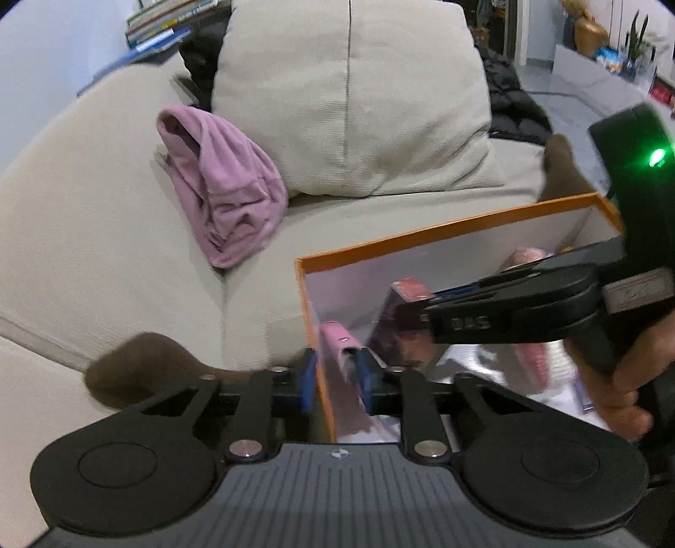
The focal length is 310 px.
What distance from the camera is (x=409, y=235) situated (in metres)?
0.220

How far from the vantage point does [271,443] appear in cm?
6.4

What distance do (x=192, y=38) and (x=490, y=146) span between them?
0.562 m

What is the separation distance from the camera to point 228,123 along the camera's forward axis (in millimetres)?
343

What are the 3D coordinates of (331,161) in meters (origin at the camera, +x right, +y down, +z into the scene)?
(-0.011, -0.152, 0.380)

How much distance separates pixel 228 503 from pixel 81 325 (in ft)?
0.784

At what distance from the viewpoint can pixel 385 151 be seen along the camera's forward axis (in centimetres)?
38.0

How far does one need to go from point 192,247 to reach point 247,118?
0.185 metres

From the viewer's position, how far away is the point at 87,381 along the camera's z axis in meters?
0.167

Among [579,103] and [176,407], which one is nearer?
[176,407]

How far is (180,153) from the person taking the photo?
34.3cm

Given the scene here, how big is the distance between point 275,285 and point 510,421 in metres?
0.329

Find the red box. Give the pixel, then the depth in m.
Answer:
(411, 289), 0.223 m

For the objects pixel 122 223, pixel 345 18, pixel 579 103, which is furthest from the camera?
pixel 579 103

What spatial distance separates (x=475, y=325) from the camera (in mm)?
129

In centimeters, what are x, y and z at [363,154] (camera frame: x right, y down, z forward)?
(3.1, -16.2, 37.9)

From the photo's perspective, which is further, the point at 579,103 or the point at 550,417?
the point at 579,103

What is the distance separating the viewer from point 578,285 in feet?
0.328
